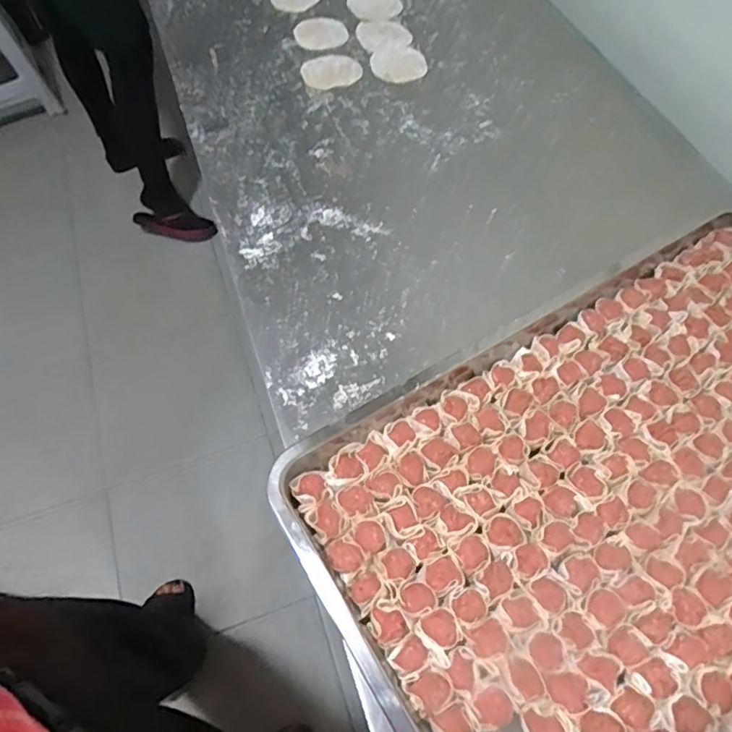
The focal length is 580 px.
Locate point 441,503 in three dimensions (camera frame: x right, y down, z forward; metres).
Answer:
(0.064, 0.116, 0.489)

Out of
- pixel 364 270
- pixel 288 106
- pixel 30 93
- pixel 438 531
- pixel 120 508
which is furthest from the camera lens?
pixel 30 93

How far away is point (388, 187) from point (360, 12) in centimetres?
36.3

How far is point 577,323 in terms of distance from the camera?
1.884ft

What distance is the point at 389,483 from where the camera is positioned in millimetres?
497

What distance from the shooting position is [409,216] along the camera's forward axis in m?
0.694

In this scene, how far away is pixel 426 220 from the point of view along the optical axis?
689mm

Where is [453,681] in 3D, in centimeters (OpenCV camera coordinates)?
(6.4, 22.9, 42.2)

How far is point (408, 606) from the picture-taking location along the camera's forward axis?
1.459 ft

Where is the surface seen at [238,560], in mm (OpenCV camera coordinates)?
(-285, 435, 1294)

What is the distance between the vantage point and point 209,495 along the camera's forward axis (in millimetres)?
1394

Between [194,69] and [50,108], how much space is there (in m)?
1.458

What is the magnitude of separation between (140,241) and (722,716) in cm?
171.7

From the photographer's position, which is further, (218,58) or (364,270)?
(218,58)

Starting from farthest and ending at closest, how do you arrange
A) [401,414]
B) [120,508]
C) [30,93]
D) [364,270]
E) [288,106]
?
[30,93] → [120,508] → [288,106] → [364,270] → [401,414]

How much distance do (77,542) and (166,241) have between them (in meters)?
0.877

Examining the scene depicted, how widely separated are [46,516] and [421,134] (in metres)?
1.187

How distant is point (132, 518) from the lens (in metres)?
1.365

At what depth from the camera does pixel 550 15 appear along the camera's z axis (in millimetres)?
876

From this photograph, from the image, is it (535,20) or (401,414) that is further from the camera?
(535,20)

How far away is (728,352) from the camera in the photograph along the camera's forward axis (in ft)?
1.815

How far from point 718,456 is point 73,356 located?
192.9 cm

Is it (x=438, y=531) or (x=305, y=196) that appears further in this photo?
(x=305, y=196)
